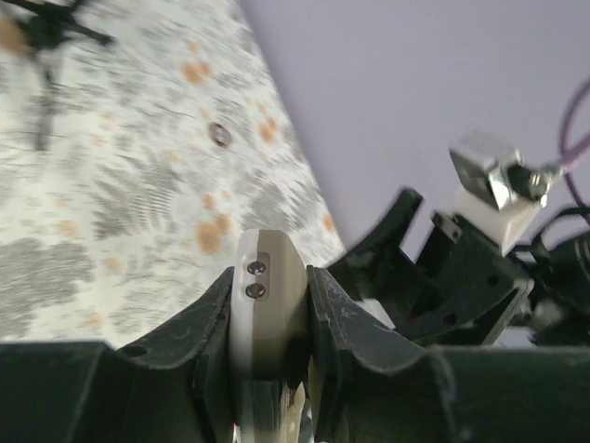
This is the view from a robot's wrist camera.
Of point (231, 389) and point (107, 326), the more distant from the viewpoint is point (107, 326).
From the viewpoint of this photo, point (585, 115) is 25.6 inches away.
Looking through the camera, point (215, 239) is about 22.2 inches away.
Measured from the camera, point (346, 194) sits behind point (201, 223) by 12.7 inches.
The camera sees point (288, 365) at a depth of 4.0 inches.
